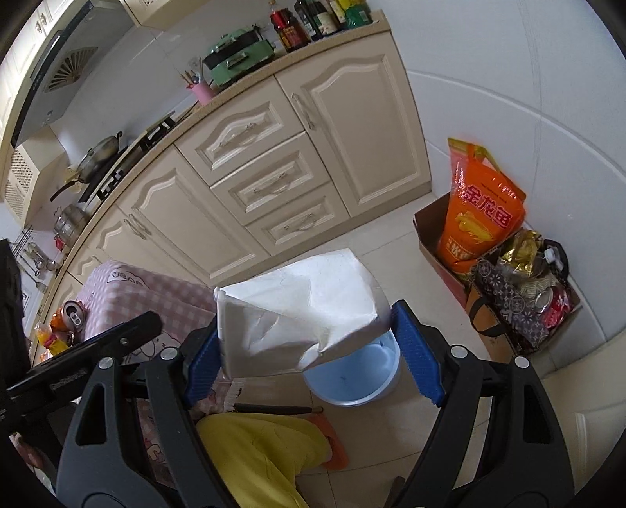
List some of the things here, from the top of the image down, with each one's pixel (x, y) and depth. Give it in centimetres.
1. green electric cooker: [240, 52], 60.7 cm
2. orange rice bag: [485, 206], 52.7 cm
3. cardboard box: [429, 222], 78.8 cm
4. pink checkered cloth: [116, 293], 25.7 cm
5. blue plastic basin: [365, 375], 65.5 cm

